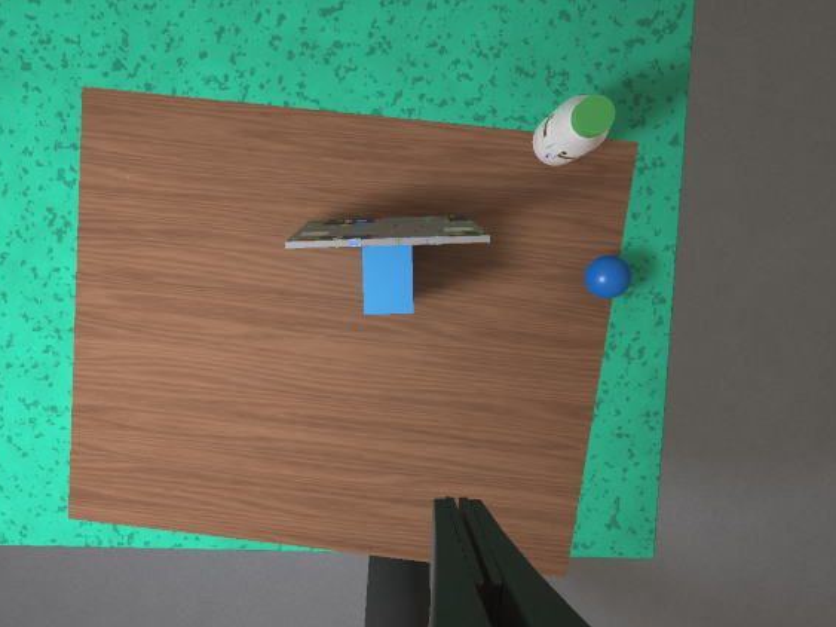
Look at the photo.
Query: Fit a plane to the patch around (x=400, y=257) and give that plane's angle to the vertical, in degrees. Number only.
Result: 90
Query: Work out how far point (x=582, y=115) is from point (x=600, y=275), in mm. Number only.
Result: 148
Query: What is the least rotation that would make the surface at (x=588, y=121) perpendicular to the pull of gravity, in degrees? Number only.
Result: 1
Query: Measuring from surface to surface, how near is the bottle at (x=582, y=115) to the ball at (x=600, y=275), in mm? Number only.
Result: 93
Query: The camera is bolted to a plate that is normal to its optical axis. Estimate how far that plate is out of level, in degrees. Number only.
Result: 7
